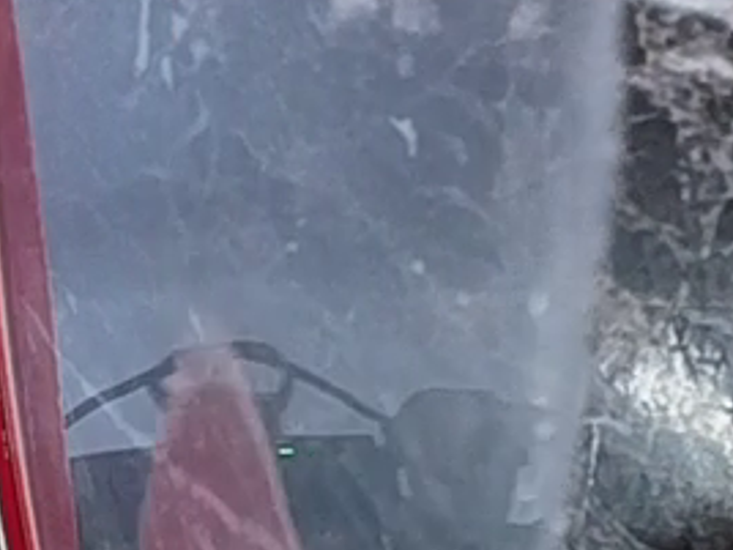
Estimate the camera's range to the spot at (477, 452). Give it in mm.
Approx. 112mm
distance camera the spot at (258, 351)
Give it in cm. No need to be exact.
Approx. 16cm
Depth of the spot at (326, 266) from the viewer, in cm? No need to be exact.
Approx. 13cm
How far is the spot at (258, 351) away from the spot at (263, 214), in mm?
Approx. 25mm
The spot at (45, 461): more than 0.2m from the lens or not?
Yes
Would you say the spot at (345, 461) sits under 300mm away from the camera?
Yes
